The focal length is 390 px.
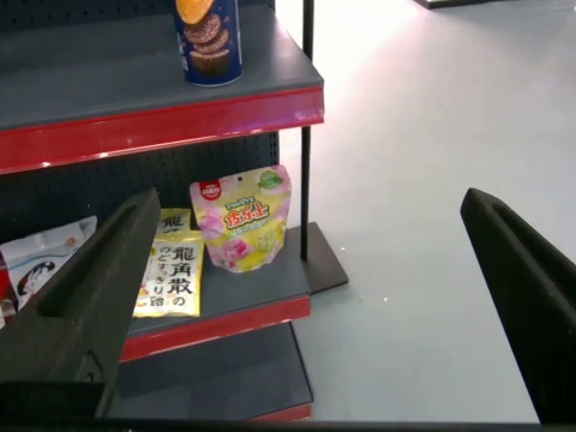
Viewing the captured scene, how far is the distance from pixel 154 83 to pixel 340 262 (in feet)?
3.99

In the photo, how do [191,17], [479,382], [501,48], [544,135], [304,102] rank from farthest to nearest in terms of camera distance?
1. [501,48]
2. [544,135]
3. [479,382]
4. [304,102]
5. [191,17]

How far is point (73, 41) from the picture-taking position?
545 mm

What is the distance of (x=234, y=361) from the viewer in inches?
42.80

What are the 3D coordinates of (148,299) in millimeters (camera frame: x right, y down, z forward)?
(-253, 151, 711)

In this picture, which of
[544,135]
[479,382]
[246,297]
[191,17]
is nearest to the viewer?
[191,17]

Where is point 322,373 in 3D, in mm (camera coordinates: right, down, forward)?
(106, 494, 1243)

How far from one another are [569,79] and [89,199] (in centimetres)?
304.6

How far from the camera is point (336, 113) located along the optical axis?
2291mm

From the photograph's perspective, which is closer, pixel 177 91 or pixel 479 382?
pixel 177 91

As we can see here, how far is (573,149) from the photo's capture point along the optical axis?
2.14 m

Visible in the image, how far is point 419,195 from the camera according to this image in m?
1.85

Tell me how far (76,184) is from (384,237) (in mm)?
1203

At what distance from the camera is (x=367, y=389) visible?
121.6 centimetres

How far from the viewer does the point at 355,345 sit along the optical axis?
1315mm

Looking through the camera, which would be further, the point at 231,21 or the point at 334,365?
the point at 334,365

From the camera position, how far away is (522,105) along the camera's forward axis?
2.43 metres

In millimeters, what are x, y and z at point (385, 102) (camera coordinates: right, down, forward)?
(582, -677, 2387)

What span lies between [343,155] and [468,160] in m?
0.64

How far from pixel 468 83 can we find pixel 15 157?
2734mm

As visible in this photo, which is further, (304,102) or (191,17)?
(304,102)

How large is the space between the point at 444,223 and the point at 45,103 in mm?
1612

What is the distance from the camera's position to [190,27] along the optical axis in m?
0.39
